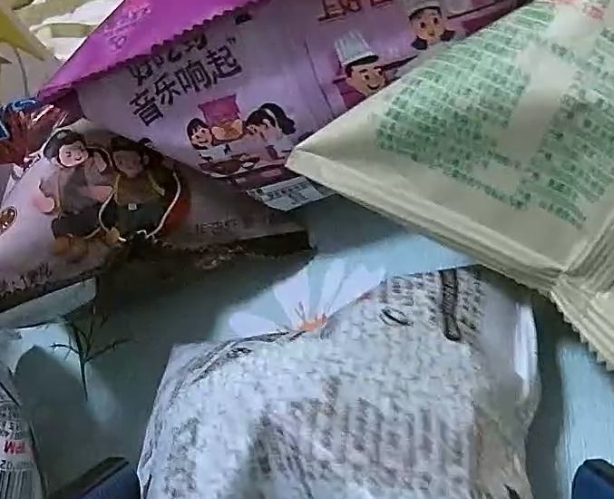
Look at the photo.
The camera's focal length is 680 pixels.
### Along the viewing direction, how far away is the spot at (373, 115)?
13.5 cm

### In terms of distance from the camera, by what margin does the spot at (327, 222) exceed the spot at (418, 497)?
11.3 cm

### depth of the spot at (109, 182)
18.9 cm

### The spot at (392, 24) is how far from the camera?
14.8 cm

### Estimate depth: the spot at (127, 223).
19.2 cm

